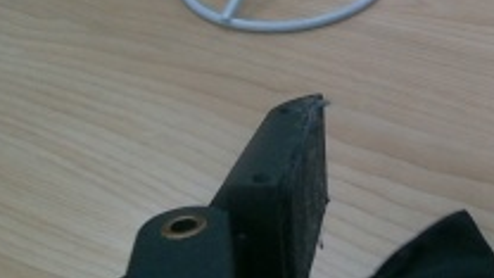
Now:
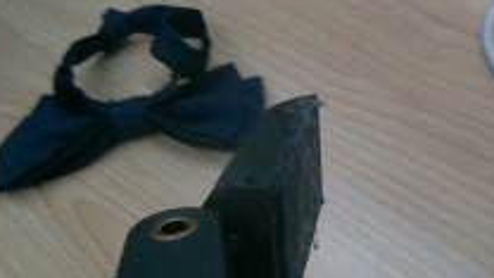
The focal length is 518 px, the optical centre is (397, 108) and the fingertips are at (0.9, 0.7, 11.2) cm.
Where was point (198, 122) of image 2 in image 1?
out of view
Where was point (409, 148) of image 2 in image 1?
[91, 65]
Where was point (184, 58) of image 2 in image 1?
out of view
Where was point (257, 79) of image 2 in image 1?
out of view
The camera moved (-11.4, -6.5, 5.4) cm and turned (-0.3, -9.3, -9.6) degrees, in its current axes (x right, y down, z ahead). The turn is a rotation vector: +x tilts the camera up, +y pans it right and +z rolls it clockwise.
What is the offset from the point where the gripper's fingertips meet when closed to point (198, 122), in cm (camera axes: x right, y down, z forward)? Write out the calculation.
Same point in image 1: out of view, so can't triangulate
Depth ≈ 23.7 cm
Right of the camera = (x − centre x) × depth / focal length = (198 − 397) × 23.7 / 518 = -9.1 cm
Down from the camera = (y − centre y) × depth / focal length = (122 − 108) × 23.7 / 518 = 0.6 cm
From the fingertips = (right, down, depth) − fingertips = (-9.1, 0.6, 23.7) − (0.9, 0.7, 11.2) = (-10.0, -0.1, 12.5) cm
Between the fingers? no
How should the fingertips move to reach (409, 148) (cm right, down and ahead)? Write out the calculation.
Same point in image 1: (91, 65)
Lens distortion: small
With the camera's turn undone = (91, 65) rotated by (0.3, 9.3, 9.6) degrees = (205, 26)
Shift in x = 205 − 409 = -204 px
Pixels from centre = 205 − 397 = -192 px
Depth = (focal length × move right − pixels from centre × move ahead) / shift = (518 × (-11.4) − (-192) × 5.4) / (-204) = (-5905.2 − (-1036.8)) / (-204) = -4868.4 / (-204) = 23.9 cm
Right of the camera = (x − centre x) × depth / focal length = (409 − 397) × 23.9 / 518 = 0.6 cm
Down from the camera = (y − centre y) × depth / focal length = (148 − 108) × 23.9 / 518 = 1.8 cm
From the fingertips = (right, down, depth) − fingertips = (0.6, 1.8, 23.9) − (0.9, 0.7, 11.2) = (-0.3, 1.1, 12.7) cm
Between the fingers? no
